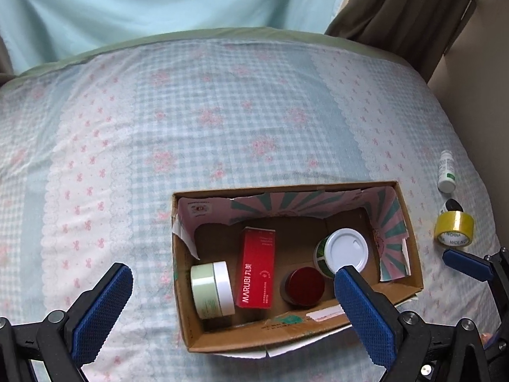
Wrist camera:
please estimate depth for the white-lidded jar @ [345, 250]
Give it in centimeters. 30.2 cm
I need to know which of the red-lidded jar @ [304, 286] and the box @ [195, 326] is farther from the camera. the red-lidded jar
In the real world, how wide is the red carton @ [257, 273], in centimeters? 4.4 cm
How far is the red carton @ [257, 273] from me, looking through this camera, in centimeters? 29.3 cm
Based on this photo, what's the distance between the red-lidded jar @ [304, 286] and the bed @ [117, 154], in centimeters? 36.6 cm
